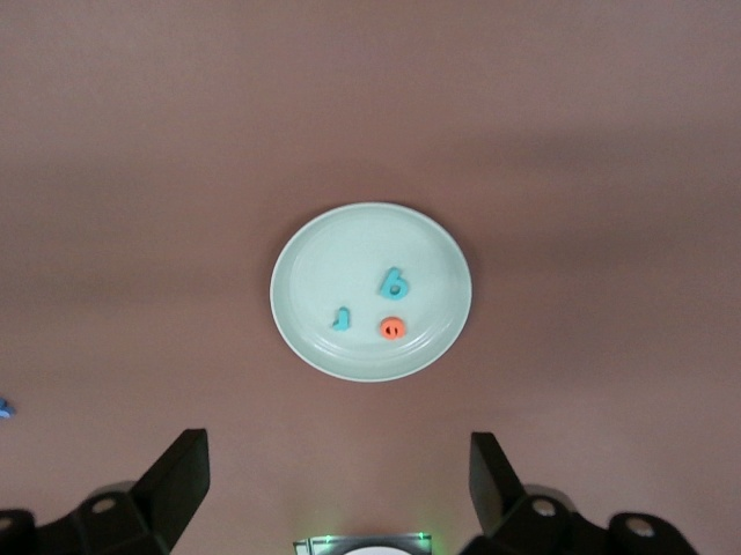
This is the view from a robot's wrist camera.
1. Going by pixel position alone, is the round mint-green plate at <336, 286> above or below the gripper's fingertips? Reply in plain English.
The round mint-green plate at <336, 286> appears above the gripper's fingertips in the image.
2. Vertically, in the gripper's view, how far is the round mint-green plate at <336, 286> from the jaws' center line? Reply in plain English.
In the end effector frame, the vertical misalignment between the approach axis and the round mint-green plate at <336, 286> is 1.9 cm up.
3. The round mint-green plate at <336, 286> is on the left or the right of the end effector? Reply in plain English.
To bring the tool in line with the round mint-green plate at <336, 286>, nudge it left.
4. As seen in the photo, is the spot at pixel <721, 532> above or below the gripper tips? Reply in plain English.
The spot at pixel <721, 532> appears below the gripper tips in the photo.
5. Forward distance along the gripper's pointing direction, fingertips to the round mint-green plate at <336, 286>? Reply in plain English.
The approach-axis offset between the TCP and the round mint-green plate at <336, 286> is 29.7 cm.
